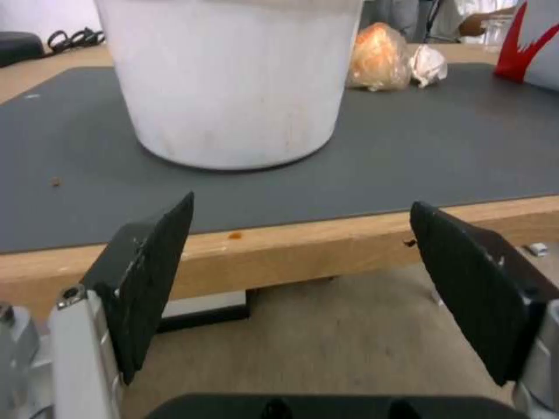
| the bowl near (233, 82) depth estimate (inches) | 7 |
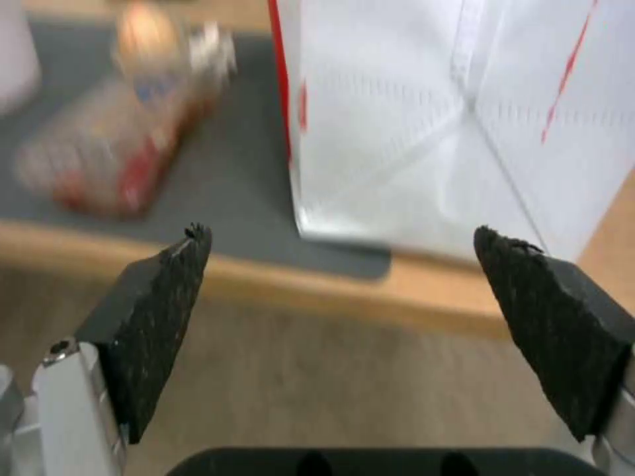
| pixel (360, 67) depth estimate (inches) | 8 |
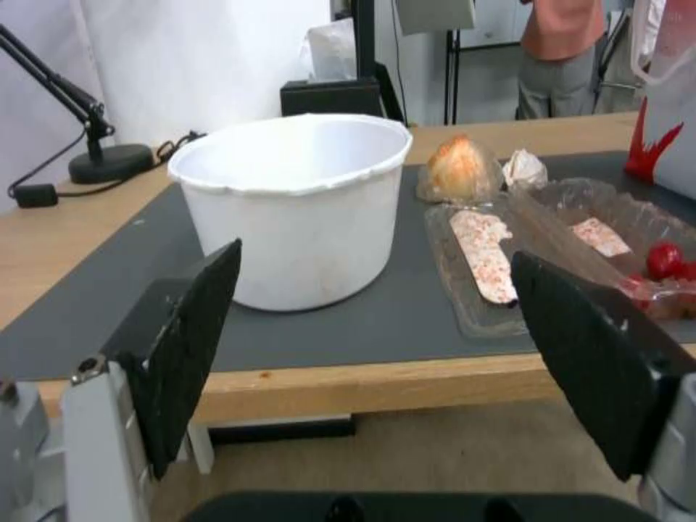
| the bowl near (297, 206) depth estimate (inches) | 10 |
